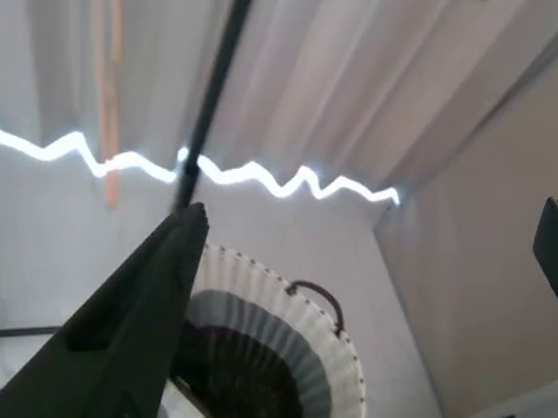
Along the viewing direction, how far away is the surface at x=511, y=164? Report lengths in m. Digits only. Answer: 1.23
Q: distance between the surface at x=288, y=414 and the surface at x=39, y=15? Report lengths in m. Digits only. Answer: 1.05
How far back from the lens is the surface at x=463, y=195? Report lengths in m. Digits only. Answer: 1.38
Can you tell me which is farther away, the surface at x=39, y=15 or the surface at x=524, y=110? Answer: surface at x=524, y=110
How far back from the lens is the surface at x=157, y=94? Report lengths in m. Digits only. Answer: 1.20
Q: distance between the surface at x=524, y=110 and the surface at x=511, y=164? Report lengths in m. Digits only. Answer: 0.16
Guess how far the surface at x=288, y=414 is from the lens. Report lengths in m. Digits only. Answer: 1.10
